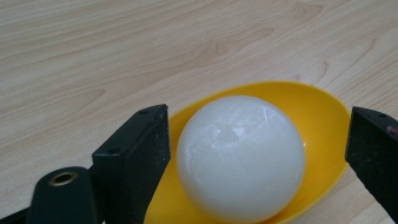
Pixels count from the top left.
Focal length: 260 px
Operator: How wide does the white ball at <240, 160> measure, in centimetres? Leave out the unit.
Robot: 6.1
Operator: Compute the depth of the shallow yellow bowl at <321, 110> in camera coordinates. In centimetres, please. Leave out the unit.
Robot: 15.3
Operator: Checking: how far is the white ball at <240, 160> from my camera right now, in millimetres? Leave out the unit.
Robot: 119
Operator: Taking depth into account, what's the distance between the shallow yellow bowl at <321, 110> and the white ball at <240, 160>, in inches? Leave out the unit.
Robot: 2.5
